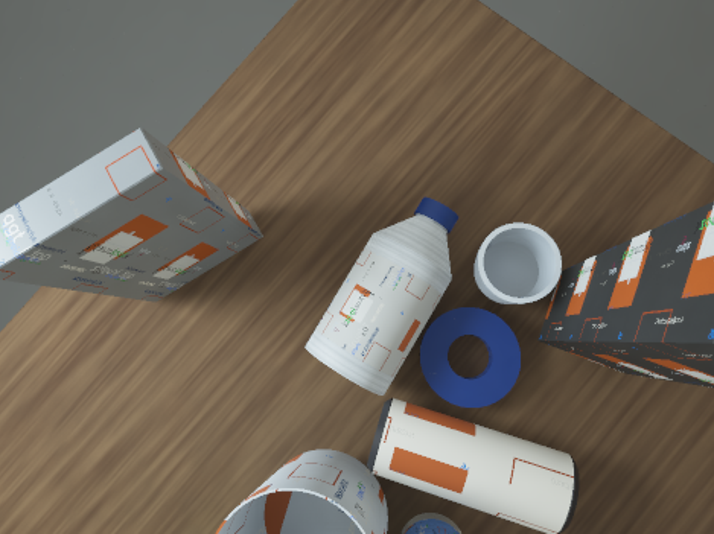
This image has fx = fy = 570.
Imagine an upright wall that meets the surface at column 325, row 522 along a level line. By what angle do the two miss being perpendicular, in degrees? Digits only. 0
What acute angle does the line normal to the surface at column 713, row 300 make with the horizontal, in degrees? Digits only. 0
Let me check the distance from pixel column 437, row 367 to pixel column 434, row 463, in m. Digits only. 0.07
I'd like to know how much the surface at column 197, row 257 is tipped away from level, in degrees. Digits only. 90
